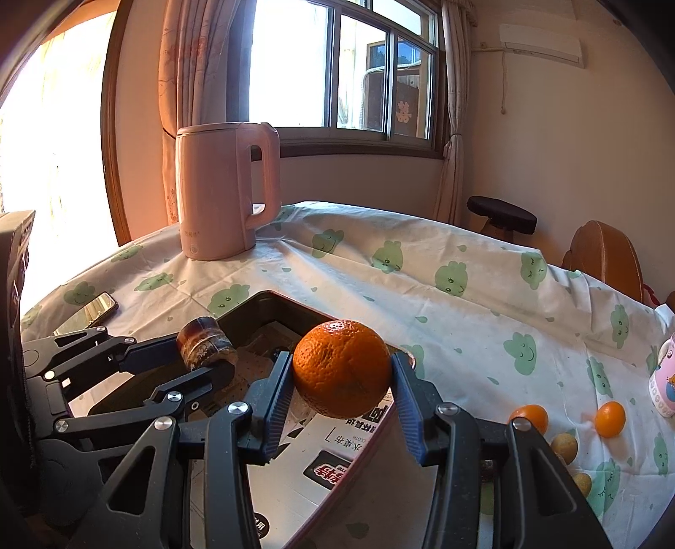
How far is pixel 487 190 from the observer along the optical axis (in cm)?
200.3

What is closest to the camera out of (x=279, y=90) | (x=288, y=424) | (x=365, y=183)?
(x=288, y=424)

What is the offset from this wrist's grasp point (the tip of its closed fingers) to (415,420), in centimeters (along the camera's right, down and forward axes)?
(2.3, 0.5, -5.6)

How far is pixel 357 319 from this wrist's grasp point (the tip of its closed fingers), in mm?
136

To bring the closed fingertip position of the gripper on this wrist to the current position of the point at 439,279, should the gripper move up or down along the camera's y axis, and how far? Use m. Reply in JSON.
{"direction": "up", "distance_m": 0.051}

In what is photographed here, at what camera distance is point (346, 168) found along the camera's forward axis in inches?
53.63

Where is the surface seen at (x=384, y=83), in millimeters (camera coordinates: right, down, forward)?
(303, -1439, 1357)

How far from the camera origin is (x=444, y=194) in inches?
80.19

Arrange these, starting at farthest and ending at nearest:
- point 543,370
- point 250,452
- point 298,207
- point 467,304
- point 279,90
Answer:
point 279,90, point 298,207, point 467,304, point 543,370, point 250,452

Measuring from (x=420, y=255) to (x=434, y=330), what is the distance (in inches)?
4.70

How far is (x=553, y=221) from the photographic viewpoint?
1621 mm

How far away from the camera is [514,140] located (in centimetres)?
160.5

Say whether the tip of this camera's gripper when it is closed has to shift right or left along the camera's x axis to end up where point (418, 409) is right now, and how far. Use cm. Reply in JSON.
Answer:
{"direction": "right", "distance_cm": 2.4}

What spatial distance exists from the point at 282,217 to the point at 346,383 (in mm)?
388

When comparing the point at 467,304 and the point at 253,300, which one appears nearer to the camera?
the point at 253,300

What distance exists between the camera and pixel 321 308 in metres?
0.286

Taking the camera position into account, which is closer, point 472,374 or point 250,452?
point 250,452

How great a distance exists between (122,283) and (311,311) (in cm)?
34.2

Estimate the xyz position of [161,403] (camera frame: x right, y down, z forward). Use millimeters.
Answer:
(-81, 51, 88)

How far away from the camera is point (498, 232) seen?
5.554 feet

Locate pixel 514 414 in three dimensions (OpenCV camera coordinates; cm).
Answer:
(13.1, 9.3, 14.6)

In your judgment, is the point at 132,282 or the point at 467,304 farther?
the point at 132,282

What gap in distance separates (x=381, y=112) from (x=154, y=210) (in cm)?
154.0

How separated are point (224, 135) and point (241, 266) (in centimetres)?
19.6

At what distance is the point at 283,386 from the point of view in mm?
95

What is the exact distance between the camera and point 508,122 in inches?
61.62

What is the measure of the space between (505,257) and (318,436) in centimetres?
31.5
